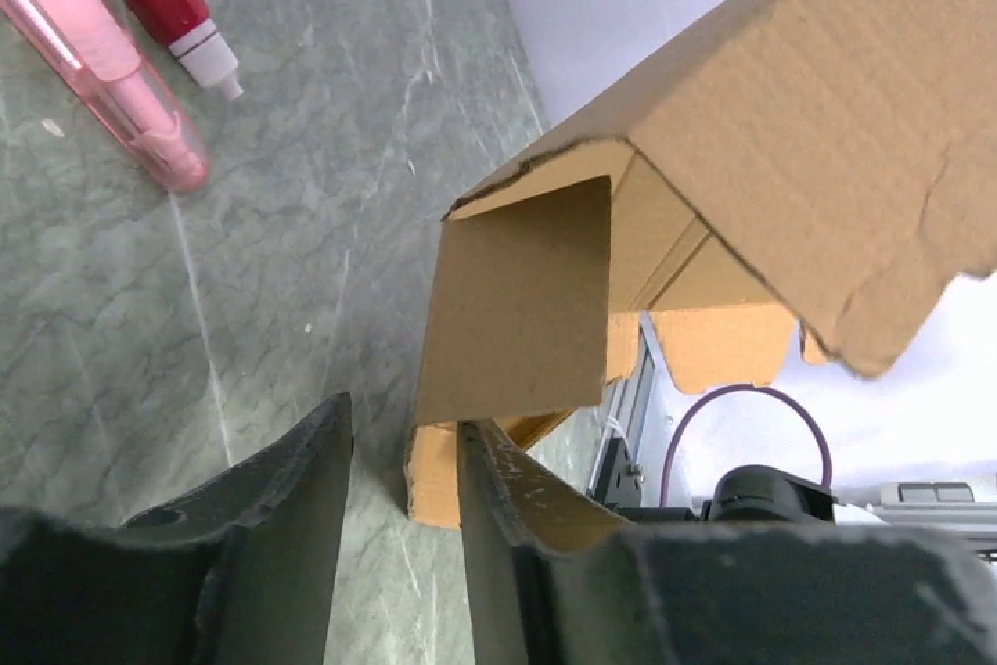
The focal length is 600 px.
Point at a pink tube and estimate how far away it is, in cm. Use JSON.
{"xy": [72, 31], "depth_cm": 16.3}
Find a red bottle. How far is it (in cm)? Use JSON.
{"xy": [194, 40], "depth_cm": 19.6}
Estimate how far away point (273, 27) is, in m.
0.250
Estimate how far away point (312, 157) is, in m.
0.258
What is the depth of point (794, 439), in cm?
67.7
